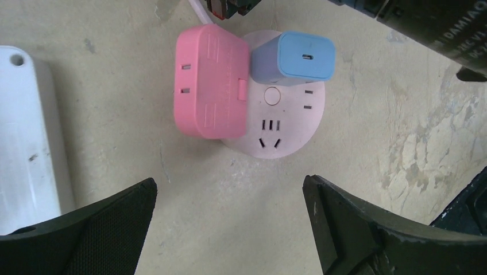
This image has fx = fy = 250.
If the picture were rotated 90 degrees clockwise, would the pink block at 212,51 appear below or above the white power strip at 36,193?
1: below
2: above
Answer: 1
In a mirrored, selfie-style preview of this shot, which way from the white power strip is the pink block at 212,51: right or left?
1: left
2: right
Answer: 1
